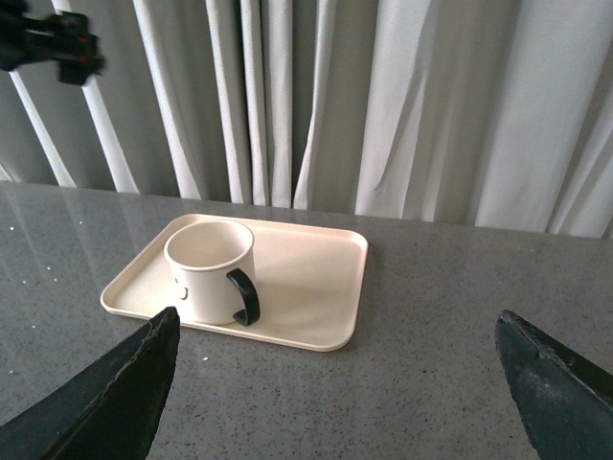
**Question:** Give the horizontal offset in the image from the fingertips to the mug.
**Answer:** Probably 0.128 m to the left.

**Question:** Along the tool's pointing axis, how far past the tip is the mug?
**Answer:** 0.315 m from the fingertips.

